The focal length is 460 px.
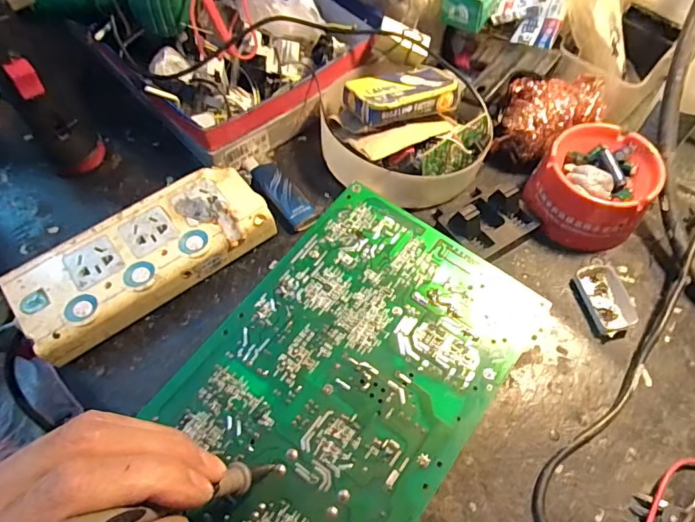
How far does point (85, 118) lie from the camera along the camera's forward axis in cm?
38.6

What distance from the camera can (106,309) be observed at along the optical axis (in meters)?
0.294

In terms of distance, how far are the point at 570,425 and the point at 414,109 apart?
0.820 ft

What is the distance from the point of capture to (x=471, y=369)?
269 mm

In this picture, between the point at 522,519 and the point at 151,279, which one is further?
the point at 151,279

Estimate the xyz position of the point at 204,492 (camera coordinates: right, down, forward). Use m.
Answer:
(-0.055, 0.090, 0.171)

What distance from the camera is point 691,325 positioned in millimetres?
318

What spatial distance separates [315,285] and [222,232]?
80 mm

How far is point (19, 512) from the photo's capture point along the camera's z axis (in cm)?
14.0

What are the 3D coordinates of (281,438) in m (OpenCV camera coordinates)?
(-0.037, 0.100, 0.249)

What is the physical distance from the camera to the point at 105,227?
1.070 ft

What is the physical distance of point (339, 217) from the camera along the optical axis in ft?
1.041

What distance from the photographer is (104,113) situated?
405mm

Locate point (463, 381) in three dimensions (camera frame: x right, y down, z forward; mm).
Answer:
(69, 72, 265)

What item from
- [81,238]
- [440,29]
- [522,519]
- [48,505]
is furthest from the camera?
[440,29]

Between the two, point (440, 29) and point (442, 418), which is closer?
point (442, 418)

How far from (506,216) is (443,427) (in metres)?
0.177

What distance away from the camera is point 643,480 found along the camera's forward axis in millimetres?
263

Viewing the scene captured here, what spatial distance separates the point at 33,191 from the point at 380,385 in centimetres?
33.3

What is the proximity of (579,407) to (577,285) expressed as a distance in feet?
0.294

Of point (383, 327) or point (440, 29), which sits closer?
point (383, 327)

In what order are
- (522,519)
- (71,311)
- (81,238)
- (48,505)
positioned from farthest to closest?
(81,238), (71,311), (522,519), (48,505)

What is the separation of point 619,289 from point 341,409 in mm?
219
